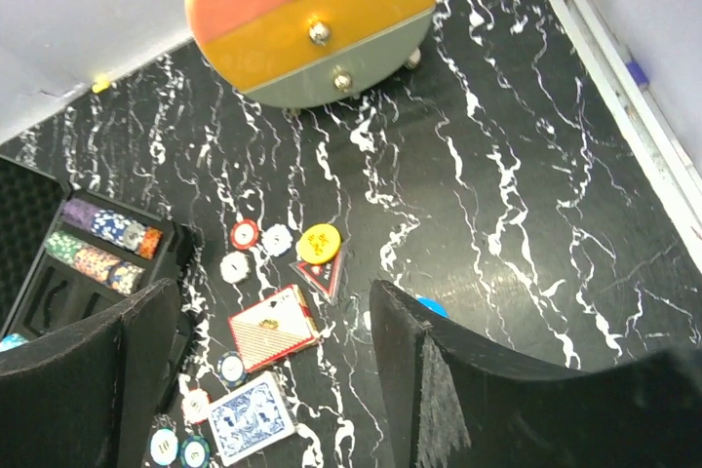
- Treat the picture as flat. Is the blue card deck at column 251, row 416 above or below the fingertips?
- Below
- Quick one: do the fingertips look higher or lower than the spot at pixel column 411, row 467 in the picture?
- Higher
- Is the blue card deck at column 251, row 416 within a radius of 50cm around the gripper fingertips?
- Yes
